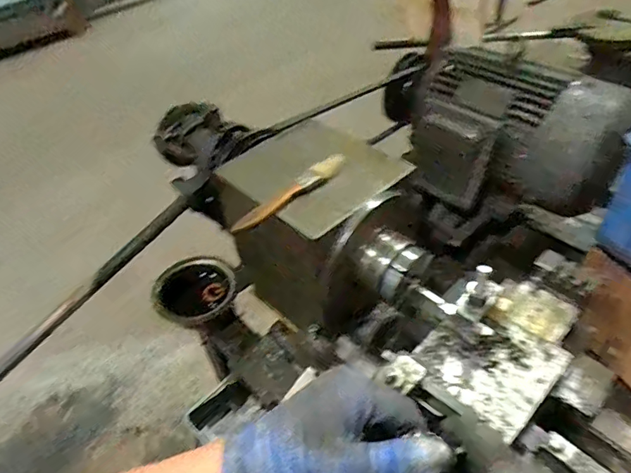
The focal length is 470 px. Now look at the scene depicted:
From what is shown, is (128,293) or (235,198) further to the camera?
(128,293)

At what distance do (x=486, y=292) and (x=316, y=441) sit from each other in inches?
9.91

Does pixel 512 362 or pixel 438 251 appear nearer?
pixel 512 362

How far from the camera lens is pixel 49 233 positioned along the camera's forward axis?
0.961m

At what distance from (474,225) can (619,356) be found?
266 mm

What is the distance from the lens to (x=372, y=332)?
61.1 centimetres

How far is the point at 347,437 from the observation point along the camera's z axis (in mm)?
263

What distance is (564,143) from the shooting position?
0.642m

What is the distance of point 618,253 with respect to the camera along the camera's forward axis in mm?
558

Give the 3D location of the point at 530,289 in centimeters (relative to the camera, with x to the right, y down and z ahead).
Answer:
(25.5, 6.3, 55.0)

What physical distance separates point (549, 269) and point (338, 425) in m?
0.402

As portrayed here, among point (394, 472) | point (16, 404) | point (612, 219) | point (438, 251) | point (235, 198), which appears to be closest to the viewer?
point (394, 472)

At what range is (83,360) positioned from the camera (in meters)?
1.494

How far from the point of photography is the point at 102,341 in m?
1.495

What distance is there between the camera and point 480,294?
43.9cm

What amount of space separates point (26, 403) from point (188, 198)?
48.28 inches

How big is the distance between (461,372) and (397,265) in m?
0.119

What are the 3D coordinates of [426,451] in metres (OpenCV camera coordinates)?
(0.060, 0.117, 0.253)

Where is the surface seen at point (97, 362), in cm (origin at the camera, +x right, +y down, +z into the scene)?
(-70.6, 40.6, 151.9)

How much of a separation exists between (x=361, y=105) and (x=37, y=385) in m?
1.340

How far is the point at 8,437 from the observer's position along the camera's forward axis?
1.433 m

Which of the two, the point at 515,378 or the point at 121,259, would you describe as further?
the point at 121,259

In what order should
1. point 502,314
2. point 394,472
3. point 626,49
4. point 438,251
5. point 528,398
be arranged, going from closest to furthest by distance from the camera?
1. point 394,472
2. point 528,398
3. point 502,314
4. point 438,251
5. point 626,49
